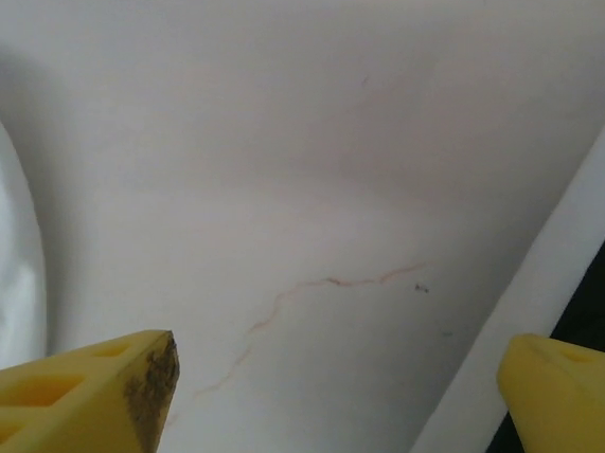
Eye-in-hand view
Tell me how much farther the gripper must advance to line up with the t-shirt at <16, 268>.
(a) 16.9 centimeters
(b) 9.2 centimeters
b
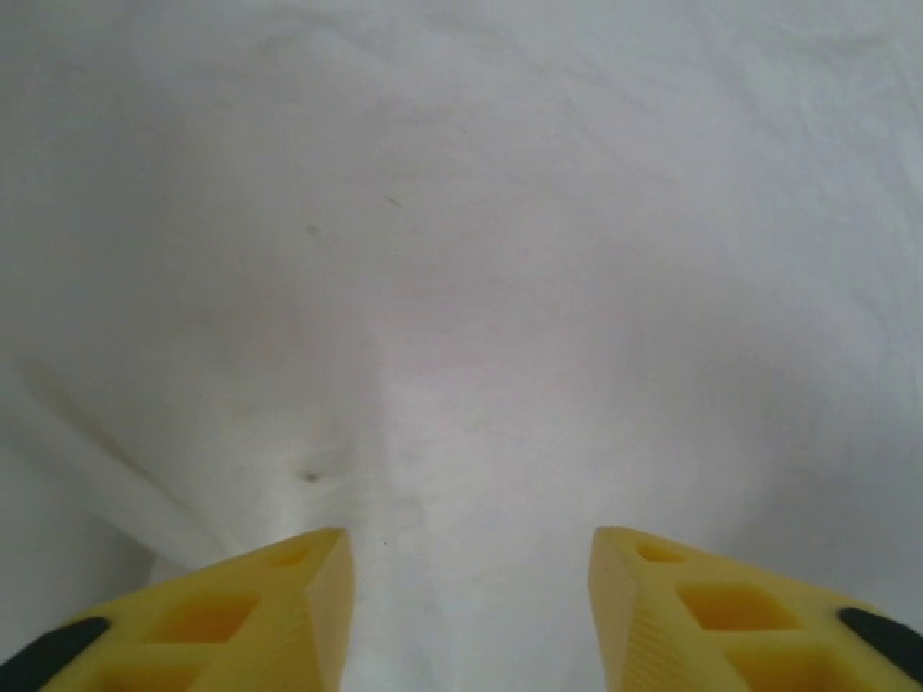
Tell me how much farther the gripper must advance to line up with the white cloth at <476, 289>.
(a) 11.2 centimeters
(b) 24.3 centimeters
a
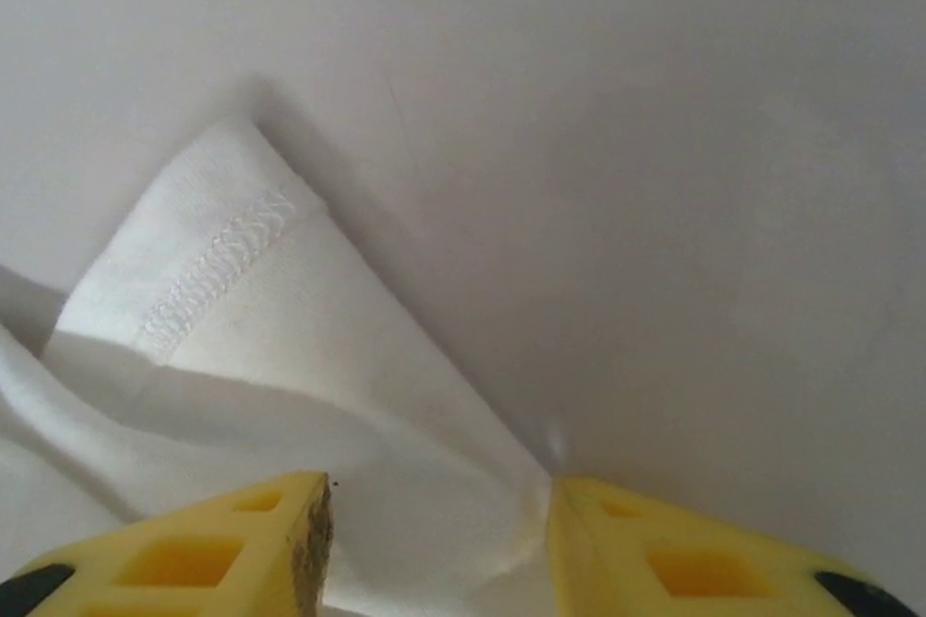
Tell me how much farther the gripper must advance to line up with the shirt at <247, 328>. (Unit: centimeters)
1.8 centimeters.
